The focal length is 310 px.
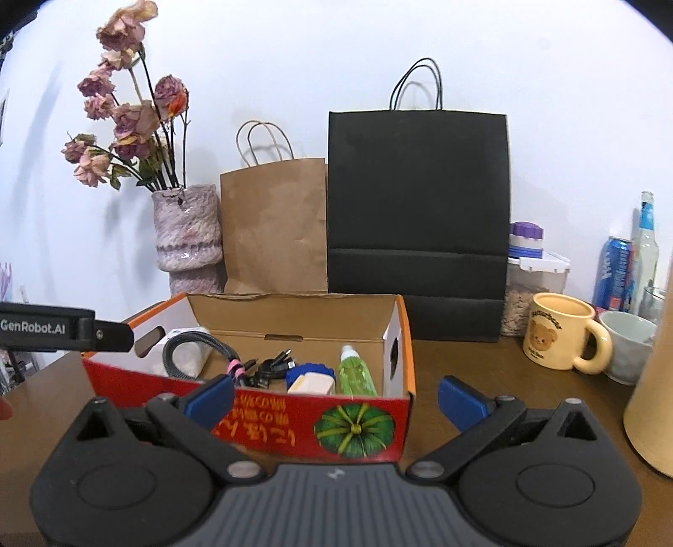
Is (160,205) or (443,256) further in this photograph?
(160,205)

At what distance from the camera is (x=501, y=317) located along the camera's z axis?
406mm

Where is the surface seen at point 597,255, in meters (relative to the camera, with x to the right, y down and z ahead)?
(0.495, -0.093, 0.441)

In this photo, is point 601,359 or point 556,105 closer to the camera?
point 601,359

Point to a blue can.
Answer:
(612, 274)

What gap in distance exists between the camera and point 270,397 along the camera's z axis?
212mm

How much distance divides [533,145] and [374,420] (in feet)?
1.693

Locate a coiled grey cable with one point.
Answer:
(189, 349)

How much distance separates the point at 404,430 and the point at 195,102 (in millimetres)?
691

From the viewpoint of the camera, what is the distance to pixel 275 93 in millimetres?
477

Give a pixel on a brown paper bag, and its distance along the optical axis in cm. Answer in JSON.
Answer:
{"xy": [274, 227], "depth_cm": 49.3}

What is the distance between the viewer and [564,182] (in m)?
0.418

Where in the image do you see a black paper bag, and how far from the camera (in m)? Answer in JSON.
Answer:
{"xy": [417, 219], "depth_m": 0.399}

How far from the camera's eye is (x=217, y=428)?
23.4cm

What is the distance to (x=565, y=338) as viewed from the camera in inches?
12.35

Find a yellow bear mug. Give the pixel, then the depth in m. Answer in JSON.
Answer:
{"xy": [560, 333], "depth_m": 0.316}

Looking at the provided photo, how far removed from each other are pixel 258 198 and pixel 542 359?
0.497 m

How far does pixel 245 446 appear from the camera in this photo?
0.785 feet

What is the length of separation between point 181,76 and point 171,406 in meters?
0.740

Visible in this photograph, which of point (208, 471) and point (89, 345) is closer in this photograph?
point (208, 471)

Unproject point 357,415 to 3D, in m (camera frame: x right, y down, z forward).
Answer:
(0.013, 0.078, 0.208)

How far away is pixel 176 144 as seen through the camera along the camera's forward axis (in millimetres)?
546

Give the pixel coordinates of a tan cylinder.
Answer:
[652,387]
